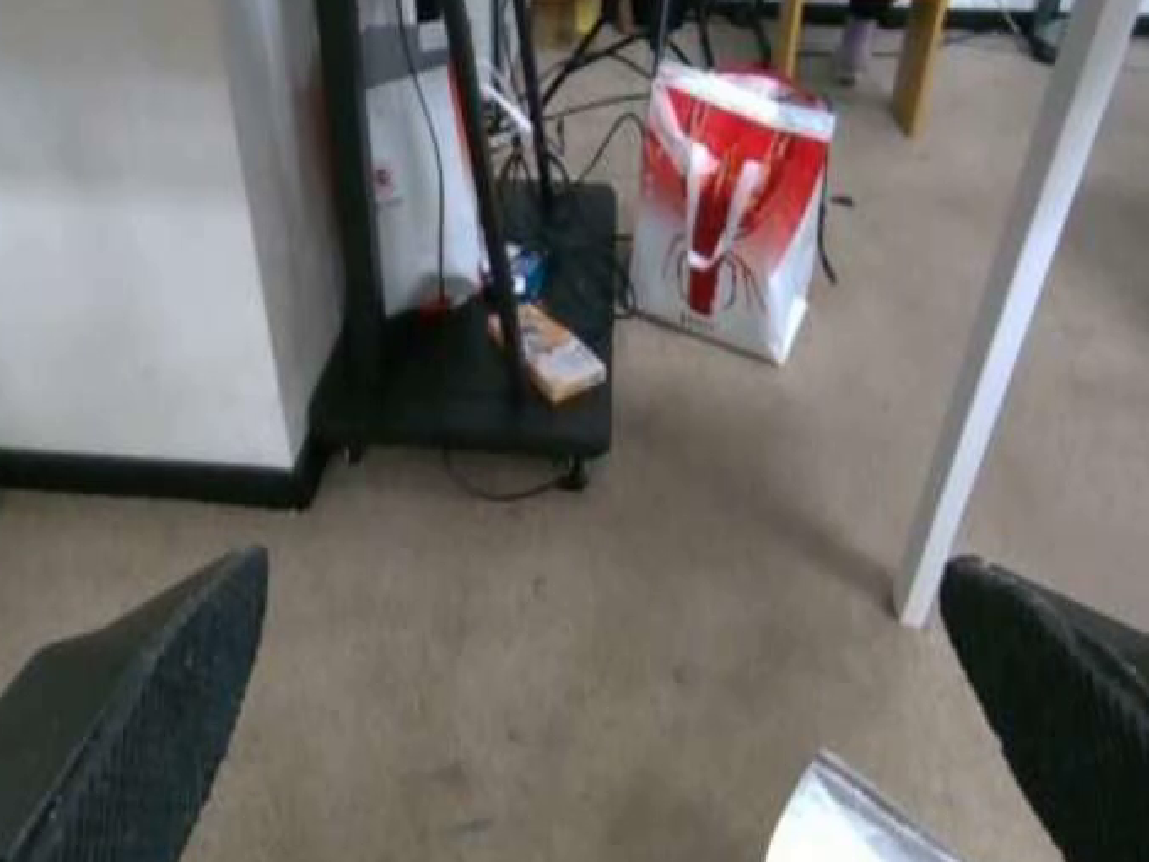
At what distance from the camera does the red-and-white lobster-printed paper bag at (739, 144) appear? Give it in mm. The camera is 1256 mm from the red-and-white lobster-printed paper bag at (739, 144).
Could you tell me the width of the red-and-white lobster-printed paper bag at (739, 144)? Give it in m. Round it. Something like 0.29 m.
